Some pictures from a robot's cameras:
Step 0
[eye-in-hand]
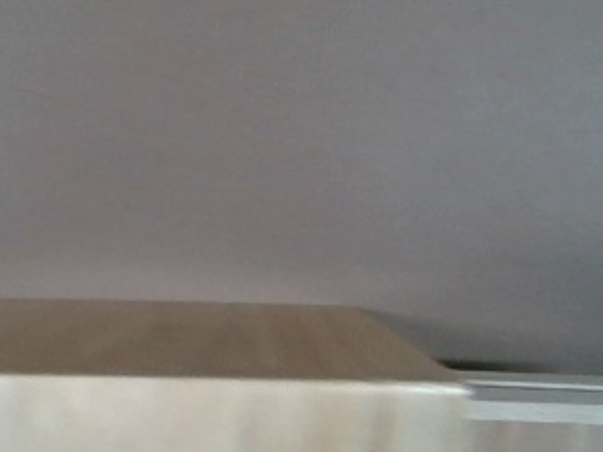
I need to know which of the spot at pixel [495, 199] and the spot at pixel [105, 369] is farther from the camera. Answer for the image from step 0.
The spot at pixel [495, 199].
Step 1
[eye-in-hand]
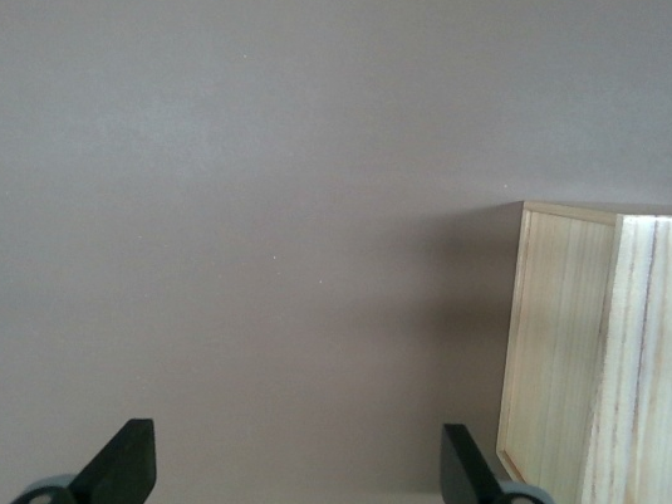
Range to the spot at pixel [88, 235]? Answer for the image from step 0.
20.5 in.
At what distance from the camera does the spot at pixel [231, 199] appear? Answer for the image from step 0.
21.0 in.
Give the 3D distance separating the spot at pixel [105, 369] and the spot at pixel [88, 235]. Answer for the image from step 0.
8.2 in.
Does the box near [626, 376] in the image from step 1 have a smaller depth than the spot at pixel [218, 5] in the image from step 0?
Yes.
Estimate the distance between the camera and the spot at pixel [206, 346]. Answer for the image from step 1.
25.2 in.
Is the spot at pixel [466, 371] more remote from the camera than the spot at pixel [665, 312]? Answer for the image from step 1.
Yes.
